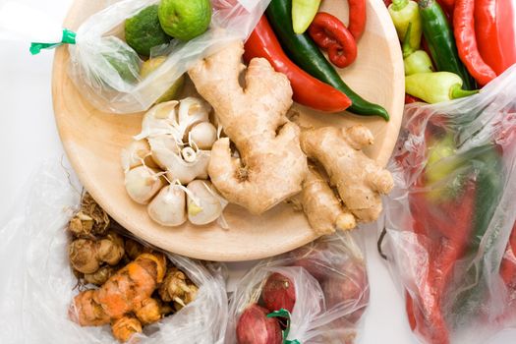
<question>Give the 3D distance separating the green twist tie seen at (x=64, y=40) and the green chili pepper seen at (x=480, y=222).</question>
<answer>About 31.5 centimetres, straight-line.</answer>
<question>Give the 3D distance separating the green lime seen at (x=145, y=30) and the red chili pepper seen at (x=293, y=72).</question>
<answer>About 10.7 centimetres, straight-line.</answer>
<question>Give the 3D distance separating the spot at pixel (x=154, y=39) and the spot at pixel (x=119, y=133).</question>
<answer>About 7.4 centimetres, straight-line.</answer>
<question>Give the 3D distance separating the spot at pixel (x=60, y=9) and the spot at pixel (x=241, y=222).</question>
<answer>About 21.9 centimetres, straight-line.</answer>
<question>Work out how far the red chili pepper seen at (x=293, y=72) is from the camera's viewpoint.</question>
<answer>It's 62.1 centimetres away.</answer>
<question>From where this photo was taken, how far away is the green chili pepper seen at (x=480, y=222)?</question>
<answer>61.9 centimetres from the camera.</answer>
